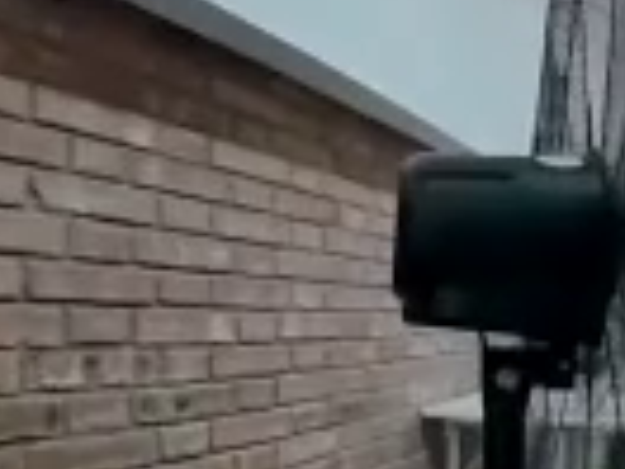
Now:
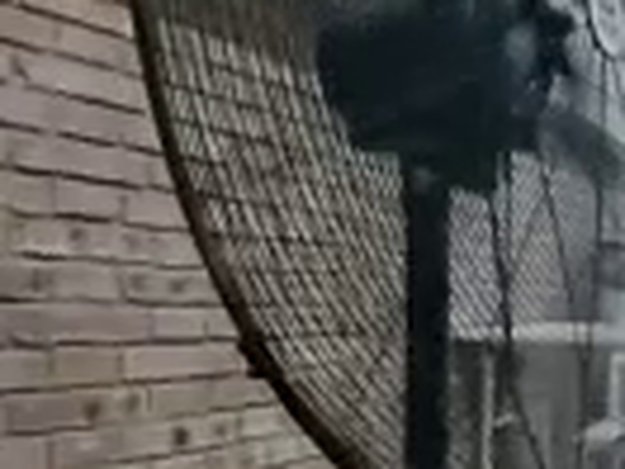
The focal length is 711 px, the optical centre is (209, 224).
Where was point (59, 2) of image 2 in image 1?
[72, 114]
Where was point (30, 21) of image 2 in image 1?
[44, 137]
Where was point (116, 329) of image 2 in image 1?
[127, 456]
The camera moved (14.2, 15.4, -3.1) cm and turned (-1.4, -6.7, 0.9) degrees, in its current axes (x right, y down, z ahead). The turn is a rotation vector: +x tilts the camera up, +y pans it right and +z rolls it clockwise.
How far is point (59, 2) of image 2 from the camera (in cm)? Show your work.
In image 1: (72, 114)
Lens distortion: too large to triangulate
Depth by eye ~ 101.2 cm
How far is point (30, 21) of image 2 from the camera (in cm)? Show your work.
In image 1: (44, 137)
Lens distortion: too large to triangulate
Depth by eye ~ 97.6 cm
